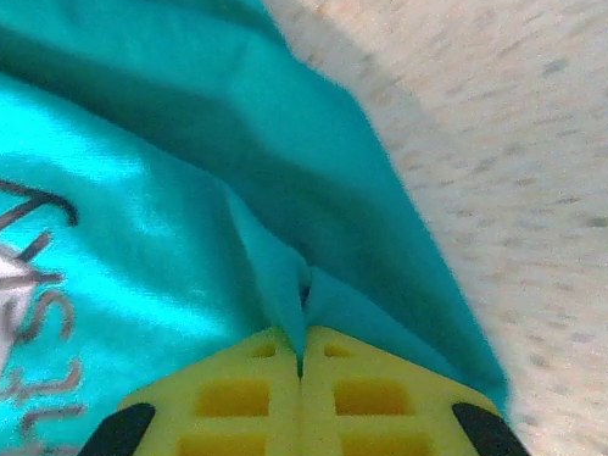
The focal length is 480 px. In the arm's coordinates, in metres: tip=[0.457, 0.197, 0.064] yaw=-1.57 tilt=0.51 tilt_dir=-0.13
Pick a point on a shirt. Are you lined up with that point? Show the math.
Shirt: pixel (299, 304)
Going straight down, the gripper lands at: (290, 305)
Gap right in the image: about 0.000 m
Gap up in the image: about 0.009 m
Image right, in the arm's axes = (cos(yaw), sin(yaw)) = (cos(-1.57), sin(-1.57)) = (0.001, -1.000)
Image up, in the arm's axes = (-sin(yaw), cos(yaw)) = (1.000, 0.001)
Move = gap right * image right + gap up * image up = 0.000 * (0.001, -1.000) + 0.009 * (1.000, 0.001) = (0.009, 0.000) m
New position = tip + move = (0.457, 0.197) + (0.009, 0.000) = (0.466, 0.197) m
Distance to move = sqrt(0.009^2 + 0.000^2) = 0.009 m
Lined up (within 0.02 m)? 0.009 < 0.02, so yes
